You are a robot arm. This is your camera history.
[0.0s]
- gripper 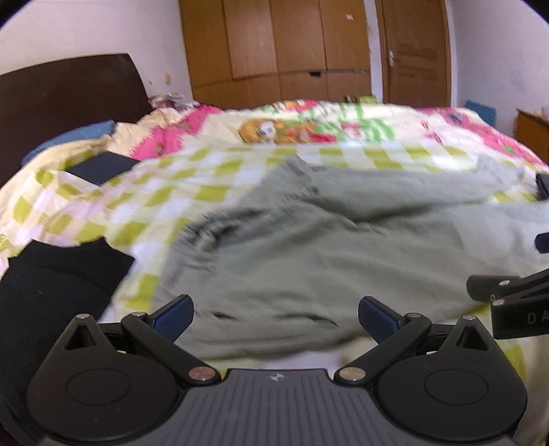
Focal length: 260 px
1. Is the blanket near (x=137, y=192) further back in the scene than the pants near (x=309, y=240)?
Yes
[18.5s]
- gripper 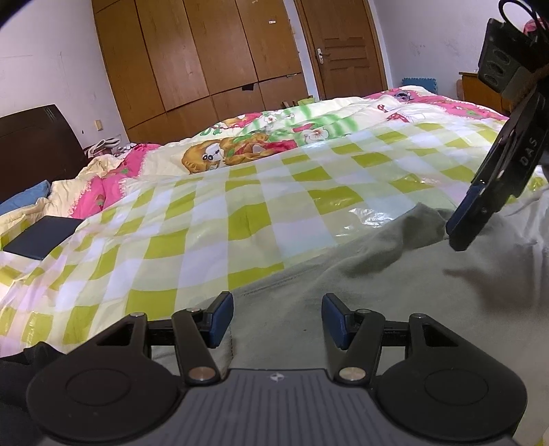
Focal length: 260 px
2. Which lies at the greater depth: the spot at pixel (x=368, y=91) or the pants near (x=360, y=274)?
The spot at pixel (x=368, y=91), by depth.
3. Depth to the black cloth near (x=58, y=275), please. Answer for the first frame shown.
About 9 inches from the camera.
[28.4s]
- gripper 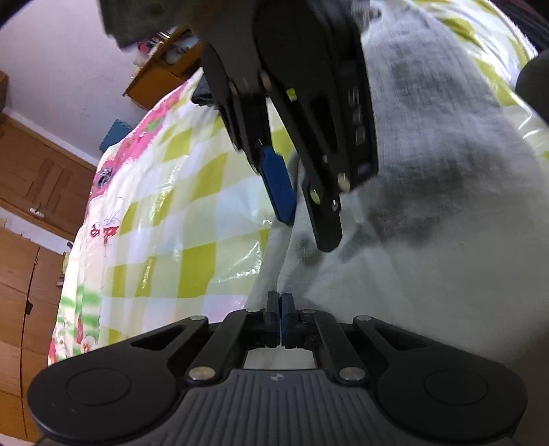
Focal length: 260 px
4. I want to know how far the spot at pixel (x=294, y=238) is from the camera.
That's 7 inches.
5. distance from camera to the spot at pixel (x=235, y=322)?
Looks like 4 inches.
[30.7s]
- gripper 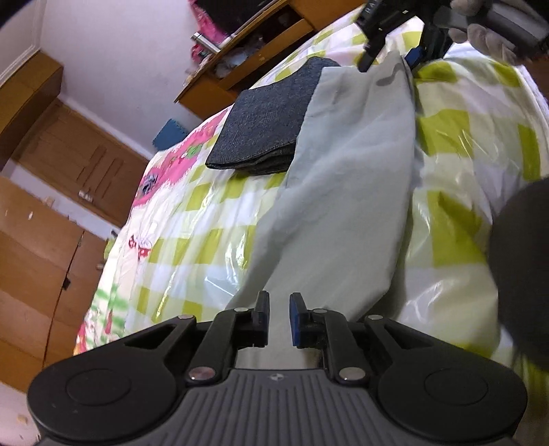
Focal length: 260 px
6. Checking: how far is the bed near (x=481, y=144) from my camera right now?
6 inches.
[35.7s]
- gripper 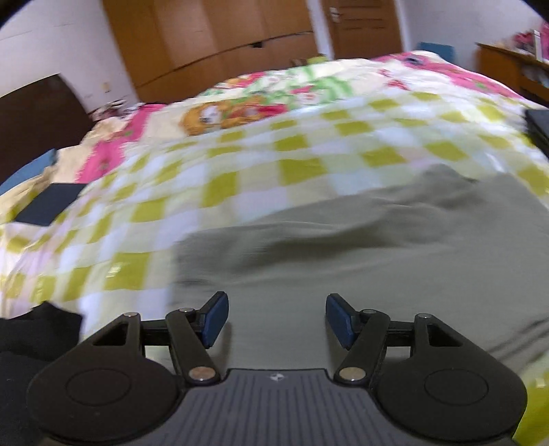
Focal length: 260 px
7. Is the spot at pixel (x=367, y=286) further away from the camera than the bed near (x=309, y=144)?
No
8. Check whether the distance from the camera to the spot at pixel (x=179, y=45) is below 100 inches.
Yes
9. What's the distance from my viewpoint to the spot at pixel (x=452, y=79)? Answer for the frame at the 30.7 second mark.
That's 7 inches.
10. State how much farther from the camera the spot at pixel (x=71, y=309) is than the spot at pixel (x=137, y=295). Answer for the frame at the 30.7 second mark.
Around 42 inches, I think.
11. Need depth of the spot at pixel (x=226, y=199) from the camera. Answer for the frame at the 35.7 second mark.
It's about 12 inches away.
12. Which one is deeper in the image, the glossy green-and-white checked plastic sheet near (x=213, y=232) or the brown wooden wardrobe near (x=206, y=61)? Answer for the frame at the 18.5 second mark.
The brown wooden wardrobe sits farther back.
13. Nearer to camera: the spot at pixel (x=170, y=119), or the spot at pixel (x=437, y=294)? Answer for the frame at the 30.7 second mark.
That's the spot at pixel (x=437, y=294).
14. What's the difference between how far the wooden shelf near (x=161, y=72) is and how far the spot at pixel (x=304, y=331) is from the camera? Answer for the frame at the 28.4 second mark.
Just about 39 inches.
